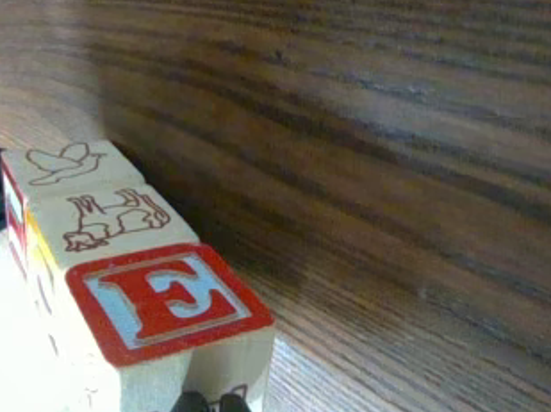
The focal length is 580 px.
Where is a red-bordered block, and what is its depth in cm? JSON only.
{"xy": [166, 302], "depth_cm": 9.8}
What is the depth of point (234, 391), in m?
0.10
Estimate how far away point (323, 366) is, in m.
0.12
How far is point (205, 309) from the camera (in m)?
0.10
